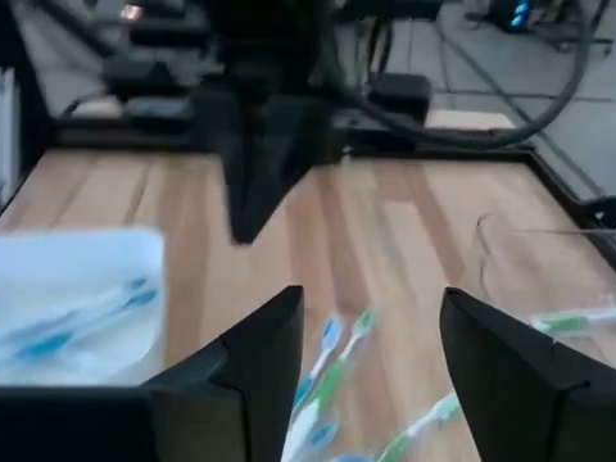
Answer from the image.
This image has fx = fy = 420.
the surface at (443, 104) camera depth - 287.4 cm
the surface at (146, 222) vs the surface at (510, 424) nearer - The surface at (510, 424)
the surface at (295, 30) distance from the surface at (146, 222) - 34.3 cm
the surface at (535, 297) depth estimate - 45.2 cm
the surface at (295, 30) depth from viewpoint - 21.9 cm
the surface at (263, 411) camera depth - 6.9 cm
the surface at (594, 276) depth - 48.3 cm
